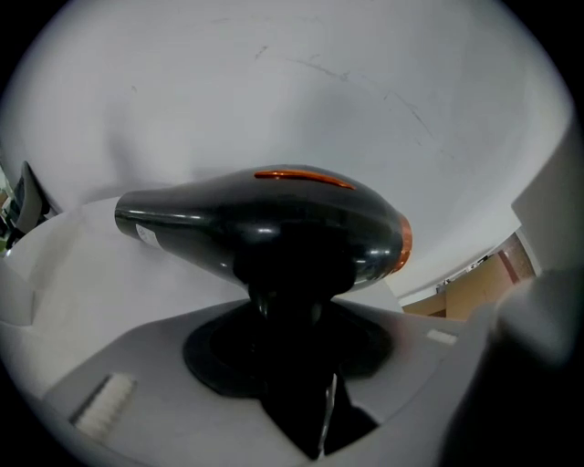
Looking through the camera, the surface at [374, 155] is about 15.4 centimeters away.
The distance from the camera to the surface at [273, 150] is 15.2 centimeters.
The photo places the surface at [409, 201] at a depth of 20.5 centimeters.
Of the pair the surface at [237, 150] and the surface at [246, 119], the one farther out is the surface at [237, 150].
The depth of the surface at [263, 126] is 13.0 centimeters.
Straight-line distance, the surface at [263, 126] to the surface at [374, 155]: 14.6 centimeters.
